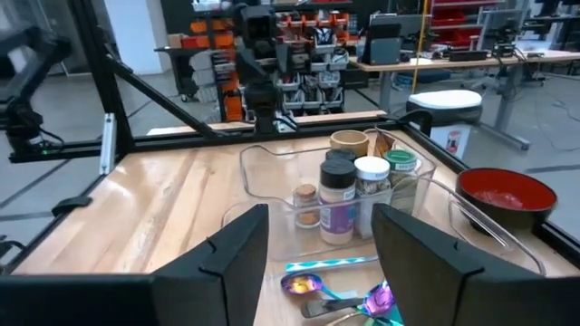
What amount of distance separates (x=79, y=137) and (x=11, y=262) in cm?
320.0

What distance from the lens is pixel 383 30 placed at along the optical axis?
212.0 centimetres

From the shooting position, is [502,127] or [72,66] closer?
[502,127]

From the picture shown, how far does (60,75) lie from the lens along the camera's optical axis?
5.504 meters

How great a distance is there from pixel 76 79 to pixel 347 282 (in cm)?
685.0

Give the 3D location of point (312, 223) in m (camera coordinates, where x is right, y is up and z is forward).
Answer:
(0.032, -0.088, 0.440)

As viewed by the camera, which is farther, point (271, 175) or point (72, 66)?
point (72, 66)

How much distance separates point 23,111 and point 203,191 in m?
0.510

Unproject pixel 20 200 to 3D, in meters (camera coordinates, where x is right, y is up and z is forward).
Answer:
(-1.989, -0.265, 2.138)

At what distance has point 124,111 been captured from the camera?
0.711m

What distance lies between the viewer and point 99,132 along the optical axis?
3.102 m

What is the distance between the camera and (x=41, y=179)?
7.866 ft

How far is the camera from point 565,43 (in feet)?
12.583

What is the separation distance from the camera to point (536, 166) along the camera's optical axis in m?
2.223

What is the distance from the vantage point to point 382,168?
37.2cm

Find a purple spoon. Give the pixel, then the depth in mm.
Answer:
[304, 285], 331 mm

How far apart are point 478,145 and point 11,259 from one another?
3.032m

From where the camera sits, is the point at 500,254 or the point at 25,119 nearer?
the point at 500,254
